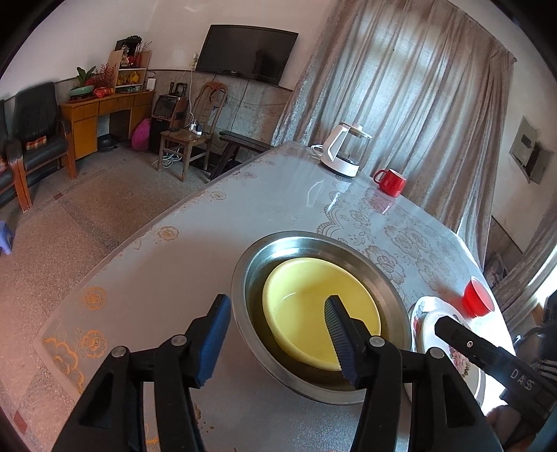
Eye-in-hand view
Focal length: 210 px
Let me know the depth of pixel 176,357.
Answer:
63 mm
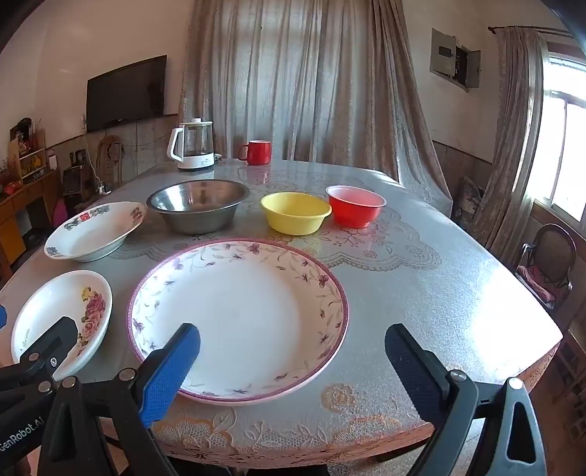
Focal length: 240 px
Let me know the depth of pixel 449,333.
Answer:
208 mm
